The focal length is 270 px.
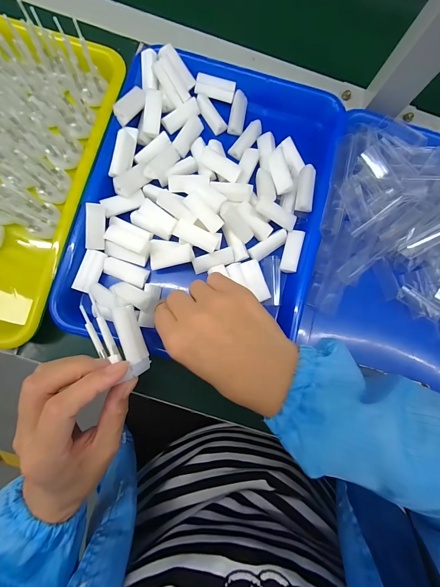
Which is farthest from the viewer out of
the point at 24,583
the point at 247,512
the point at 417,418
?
the point at 247,512

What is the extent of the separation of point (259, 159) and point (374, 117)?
0.438ft

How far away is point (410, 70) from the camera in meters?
0.27

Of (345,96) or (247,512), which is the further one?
(345,96)

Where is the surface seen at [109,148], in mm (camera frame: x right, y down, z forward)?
(-118, -154, 286)

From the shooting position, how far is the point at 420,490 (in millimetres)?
161

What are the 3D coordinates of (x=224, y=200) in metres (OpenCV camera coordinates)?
(0.004, -0.100, 0.287)

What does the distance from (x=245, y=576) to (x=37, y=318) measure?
0.904ft

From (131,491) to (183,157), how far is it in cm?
36.6

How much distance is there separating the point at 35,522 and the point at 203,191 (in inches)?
12.87

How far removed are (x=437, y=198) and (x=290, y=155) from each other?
0.16 m

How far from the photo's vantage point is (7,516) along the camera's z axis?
21.6cm

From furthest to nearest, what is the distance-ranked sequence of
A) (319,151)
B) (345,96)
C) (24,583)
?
(345,96), (319,151), (24,583)

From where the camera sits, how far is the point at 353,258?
29.6cm

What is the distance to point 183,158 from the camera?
311mm

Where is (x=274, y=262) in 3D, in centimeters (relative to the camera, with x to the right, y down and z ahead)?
(5.9, -3.4, 29.4)

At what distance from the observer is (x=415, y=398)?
7.41 inches

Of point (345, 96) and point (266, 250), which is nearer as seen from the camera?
point (266, 250)

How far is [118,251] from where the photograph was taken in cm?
29.5

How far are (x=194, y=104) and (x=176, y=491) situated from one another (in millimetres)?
469

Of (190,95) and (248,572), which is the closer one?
(248,572)

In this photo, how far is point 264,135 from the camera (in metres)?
0.31

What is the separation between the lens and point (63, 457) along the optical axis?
0.588 feet
